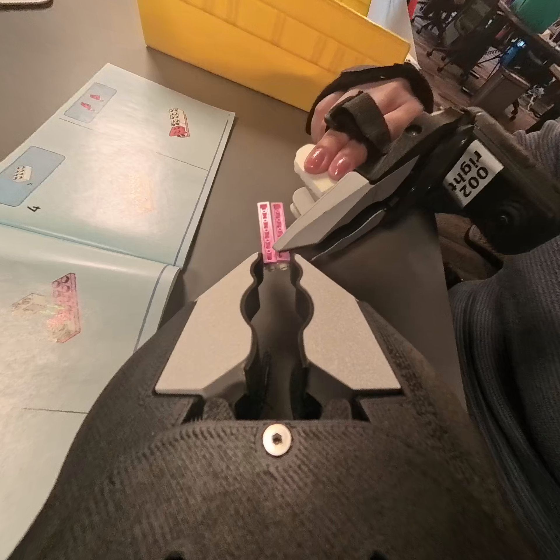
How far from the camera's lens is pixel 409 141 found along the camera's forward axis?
0.420ft

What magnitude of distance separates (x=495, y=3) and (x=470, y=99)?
35.63 inches

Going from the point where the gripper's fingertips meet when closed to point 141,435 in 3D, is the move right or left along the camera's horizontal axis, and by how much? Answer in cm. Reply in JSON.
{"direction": "left", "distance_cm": 3.2}

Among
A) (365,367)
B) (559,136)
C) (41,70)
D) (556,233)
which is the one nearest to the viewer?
(365,367)

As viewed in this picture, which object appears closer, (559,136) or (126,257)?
(126,257)

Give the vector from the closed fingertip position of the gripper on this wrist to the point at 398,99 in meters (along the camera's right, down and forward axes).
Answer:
(0.082, -0.110, 0.011)

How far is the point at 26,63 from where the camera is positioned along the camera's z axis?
0.640ft

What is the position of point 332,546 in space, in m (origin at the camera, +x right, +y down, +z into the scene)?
(0.008, 0.043, 0.038)

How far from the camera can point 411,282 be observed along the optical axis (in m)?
0.243

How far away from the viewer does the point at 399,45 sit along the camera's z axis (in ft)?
0.811

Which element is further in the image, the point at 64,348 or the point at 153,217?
the point at 153,217

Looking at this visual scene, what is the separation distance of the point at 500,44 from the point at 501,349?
5.421m

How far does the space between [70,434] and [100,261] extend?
8.6 cm

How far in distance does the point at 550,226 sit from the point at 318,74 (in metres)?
0.274

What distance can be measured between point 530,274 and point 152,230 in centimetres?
33.3

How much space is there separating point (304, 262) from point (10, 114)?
242mm

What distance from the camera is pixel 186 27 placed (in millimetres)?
242

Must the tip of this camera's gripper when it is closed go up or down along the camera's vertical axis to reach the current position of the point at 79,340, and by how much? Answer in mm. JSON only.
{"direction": "down", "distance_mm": 46}

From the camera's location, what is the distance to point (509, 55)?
10.244 feet

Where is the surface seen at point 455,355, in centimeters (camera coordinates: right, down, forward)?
(16.4, 7.1, 22.0)

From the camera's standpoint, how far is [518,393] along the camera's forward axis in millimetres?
215

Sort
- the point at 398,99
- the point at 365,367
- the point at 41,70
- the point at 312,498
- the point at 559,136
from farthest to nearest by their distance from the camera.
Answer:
the point at 559,136, the point at 41,70, the point at 398,99, the point at 365,367, the point at 312,498

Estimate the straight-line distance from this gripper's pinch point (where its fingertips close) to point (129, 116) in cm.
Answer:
19.4

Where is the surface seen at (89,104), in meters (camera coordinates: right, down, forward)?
(-0.161, -0.149, 0.199)

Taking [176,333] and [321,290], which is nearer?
[176,333]

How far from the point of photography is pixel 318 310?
0.299 ft

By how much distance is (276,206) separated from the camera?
0.159 meters
